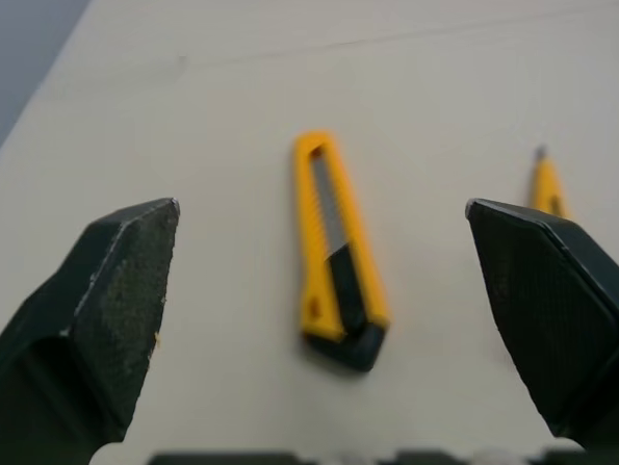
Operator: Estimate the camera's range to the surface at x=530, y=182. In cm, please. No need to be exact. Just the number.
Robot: 21
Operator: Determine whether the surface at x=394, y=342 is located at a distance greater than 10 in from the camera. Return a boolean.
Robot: false
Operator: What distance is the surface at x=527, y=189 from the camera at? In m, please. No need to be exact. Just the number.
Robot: 0.21
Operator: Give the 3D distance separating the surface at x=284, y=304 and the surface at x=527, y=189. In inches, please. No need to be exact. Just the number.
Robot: 5
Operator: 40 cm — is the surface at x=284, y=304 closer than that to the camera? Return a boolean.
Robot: true
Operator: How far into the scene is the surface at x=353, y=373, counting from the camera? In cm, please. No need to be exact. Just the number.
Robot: 16
